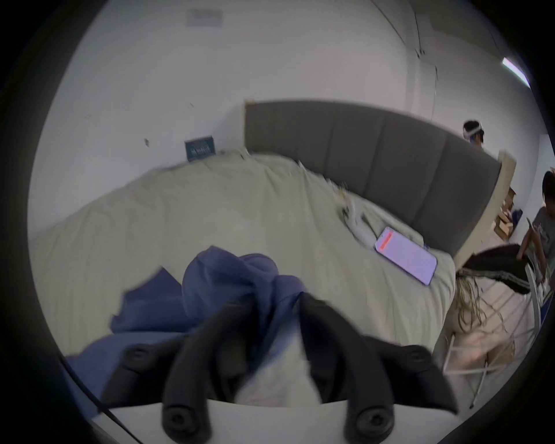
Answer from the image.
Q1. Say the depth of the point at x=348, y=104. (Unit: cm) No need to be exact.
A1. 35

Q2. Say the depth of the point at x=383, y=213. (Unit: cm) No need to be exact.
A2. 36

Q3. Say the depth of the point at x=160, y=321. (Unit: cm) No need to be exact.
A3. 17

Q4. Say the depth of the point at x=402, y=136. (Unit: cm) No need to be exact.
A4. 27

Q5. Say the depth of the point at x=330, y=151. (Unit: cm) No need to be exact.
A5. 46

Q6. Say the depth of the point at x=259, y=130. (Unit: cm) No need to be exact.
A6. 73

